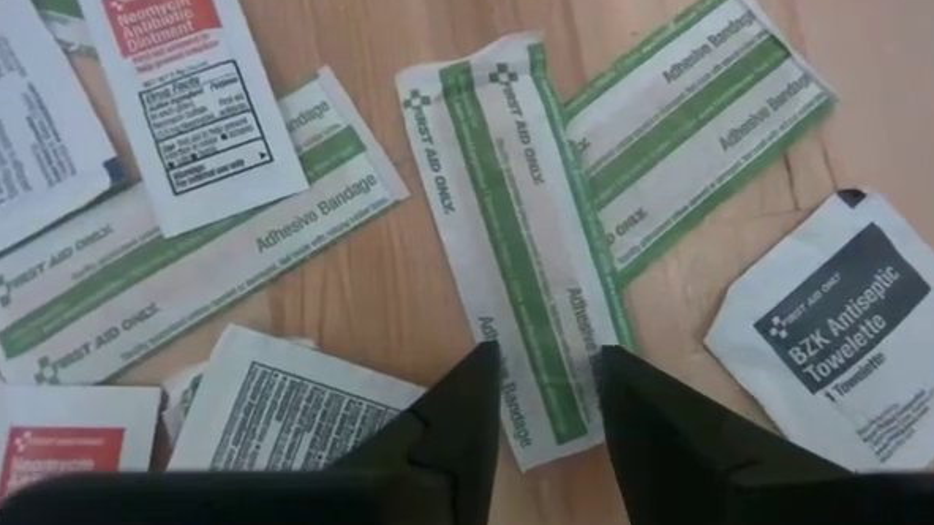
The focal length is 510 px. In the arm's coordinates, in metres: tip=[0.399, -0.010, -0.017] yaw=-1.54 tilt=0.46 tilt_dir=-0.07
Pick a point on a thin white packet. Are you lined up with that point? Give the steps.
Thin white packet: pixel (857, 337)
Where the gripper would land: (550, 363)
Error right in the picture: about 0.069 m
Error up in the picture: about 0.005 m
Picture right, in the arm's axes = (cos(yaw), sin(yaw)) = (cos(-1.54), sin(-1.54)) = (0.031, -1.000)
Picture up, in the arm's axes = (-sin(yaw), cos(yaw)) = (1.000, 0.031)
Move = error right * picture right + error up * picture up = 0.069 * (0.031, -1.000) + 0.005 * (1.000, 0.031) = (0.007, -0.069) m
Goal = tip + move = (0.399, -0.010) + (0.007, -0.069) = (0.406, -0.079) m
Distance to move = sqrt(0.007^2 + (-0.069)^2) = 0.069 m
Lined up (within 0.02 m)? 0.069 >= 0.02, so no
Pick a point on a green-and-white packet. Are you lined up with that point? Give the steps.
Green-and-white packet: pixel (527, 252)
Where the gripper would land: (550, 363)
Error right in the picture: about -0.005 m
Error up in the picture: about 0.024 m
Picture right, in the arm's axes = (cos(yaw), sin(yaw)) = (cos(-1.54), sin(-1.54)) = (0.031, -1.000)
Picture up, in the arm's axes = (-sin(yaw), cos(yaw)) = (1.000, 0.031)
Move = error right * picture right + error up * picture up = -0.005 * (0.031, -1.000) + 0.024 * (1.000, 0.031) = (0.024, 0.006) m
Goal = tip + move = (0.399, -0.010) + (0.024, 0.006) = (0.423, -0.004) m
Distance to move = sqrt(0.024^2 + 0.006^2) = 0.025 m
Lined up (within 0.02 m)? 0.025 >= 0.02, so no
